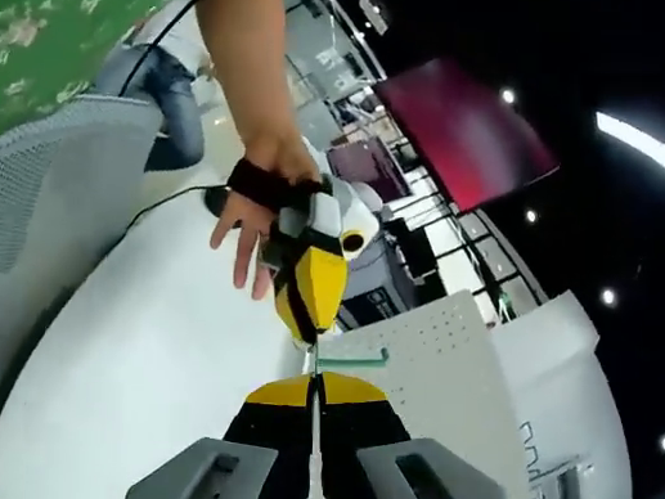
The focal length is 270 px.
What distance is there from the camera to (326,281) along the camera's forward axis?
0.512 ft

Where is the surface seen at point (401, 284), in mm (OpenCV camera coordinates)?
(682, 346, 2596)

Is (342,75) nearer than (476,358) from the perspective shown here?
No

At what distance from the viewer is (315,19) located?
14.208 feet

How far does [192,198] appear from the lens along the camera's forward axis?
1.418 ft

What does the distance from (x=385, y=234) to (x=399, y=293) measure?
80.6 cm

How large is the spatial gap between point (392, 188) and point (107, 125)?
29.49 inches

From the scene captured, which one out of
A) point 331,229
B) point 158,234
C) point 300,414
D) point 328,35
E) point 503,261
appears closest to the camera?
point 300,414

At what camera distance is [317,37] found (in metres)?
4.55

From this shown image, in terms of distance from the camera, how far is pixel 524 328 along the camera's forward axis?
217.1 cm

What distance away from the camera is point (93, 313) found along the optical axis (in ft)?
0.66

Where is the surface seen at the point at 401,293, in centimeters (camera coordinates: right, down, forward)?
(63.1, 40.1, 239.3)

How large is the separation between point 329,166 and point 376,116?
5.05 m

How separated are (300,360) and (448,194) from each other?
0.52 metres

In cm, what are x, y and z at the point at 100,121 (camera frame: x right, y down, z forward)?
(-18.3, -10.3, 14.0)

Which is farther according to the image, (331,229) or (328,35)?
(328,35)

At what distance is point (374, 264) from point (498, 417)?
2131mm

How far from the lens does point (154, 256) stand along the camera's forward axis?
316mm

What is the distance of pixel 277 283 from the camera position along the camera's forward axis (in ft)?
0.63

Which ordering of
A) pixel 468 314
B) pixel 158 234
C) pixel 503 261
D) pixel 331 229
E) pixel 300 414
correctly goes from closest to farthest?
pixel 300 414 → pixel 331 229 → pixel 158 234 → pixel 468 314 → pixel 503 261

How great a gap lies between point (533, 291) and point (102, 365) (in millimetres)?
4221

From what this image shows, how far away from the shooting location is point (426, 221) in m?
5.35

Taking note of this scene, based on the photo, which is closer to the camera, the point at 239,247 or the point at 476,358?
the point at 239,247
